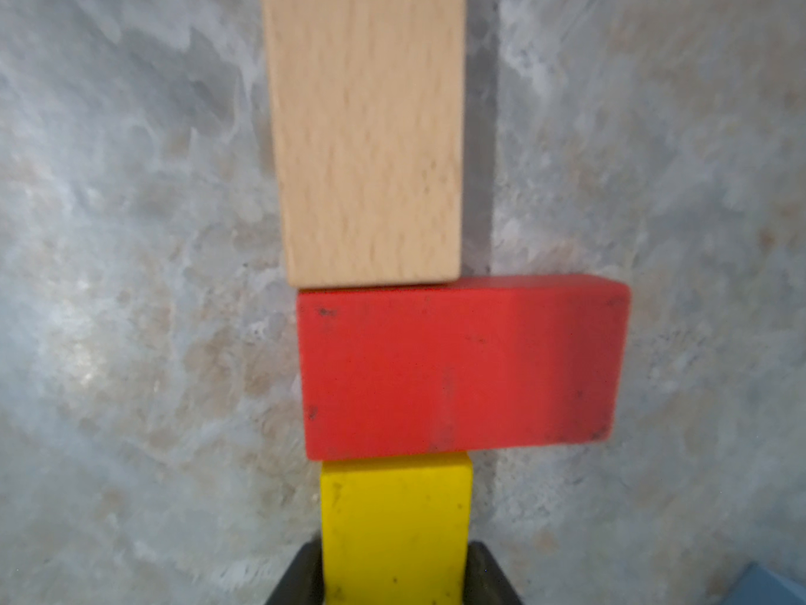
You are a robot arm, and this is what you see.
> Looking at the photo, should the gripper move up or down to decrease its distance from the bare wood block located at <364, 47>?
Up
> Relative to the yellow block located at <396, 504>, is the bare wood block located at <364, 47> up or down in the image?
Up
